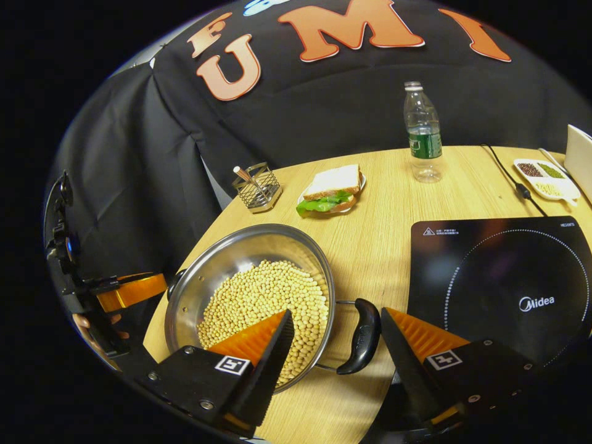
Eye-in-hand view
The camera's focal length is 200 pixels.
Seen from the camera, the point at <474, 169> lies at a depth of 28.8 cm.
Of the two, the pot located at <232, 259> and the point at <207, 115>, the one nearest the camera is the pot located at <232, 259>.
Straight-line distance, the pot located at <232, 259> to the point at <207, 115>: 76.0 cm.
The point at <256, 288> has a depth from the camera of 28.4 cm.
The scene depth at the point at <411, 365> is 5.8 cm.
The point at <429, 146> sits 27.1 cm from the camera.
Looking through the camera, the point at <405, 362> is about 6.5 cm away.
From the viewpoint of this photo, the point at <296, 279> is 26.9 cm away.
